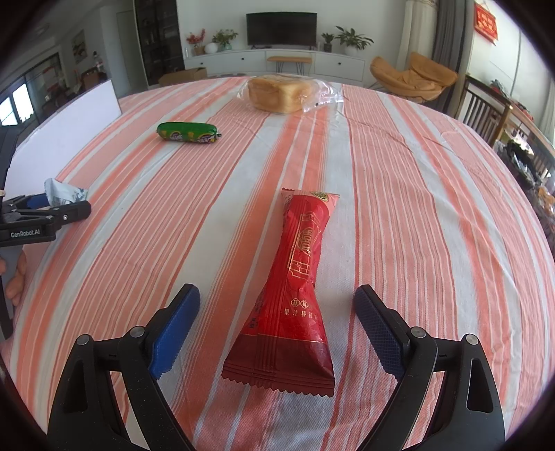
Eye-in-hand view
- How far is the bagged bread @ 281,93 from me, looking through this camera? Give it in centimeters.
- About 23.7 centimeters.
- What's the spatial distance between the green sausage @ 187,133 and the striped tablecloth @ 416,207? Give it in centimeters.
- About 24.9 centimeters.
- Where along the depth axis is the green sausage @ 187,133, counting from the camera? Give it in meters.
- About 0.213 meters.
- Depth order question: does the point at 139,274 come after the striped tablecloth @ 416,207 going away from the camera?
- No.
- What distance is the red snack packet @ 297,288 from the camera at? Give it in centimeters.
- About 8.7 centimeters.
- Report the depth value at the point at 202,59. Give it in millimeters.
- About 2078 millimeters.
